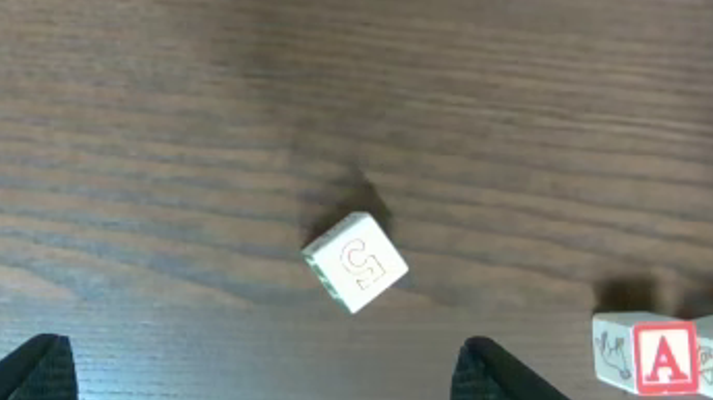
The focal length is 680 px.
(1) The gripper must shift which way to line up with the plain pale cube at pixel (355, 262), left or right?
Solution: My answer: right.
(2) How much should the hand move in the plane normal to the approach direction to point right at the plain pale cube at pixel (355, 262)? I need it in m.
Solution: Shift 0.041 meters right and 0.099 meters down.
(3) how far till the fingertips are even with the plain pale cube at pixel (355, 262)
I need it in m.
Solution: I'd say 0.156 meters.
